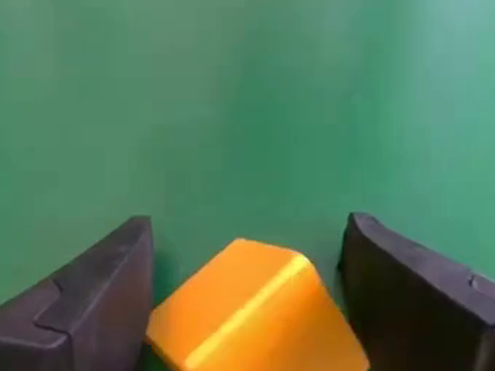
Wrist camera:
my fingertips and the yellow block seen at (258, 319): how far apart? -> About 29 mm from the yellow block seen at (258, 319).
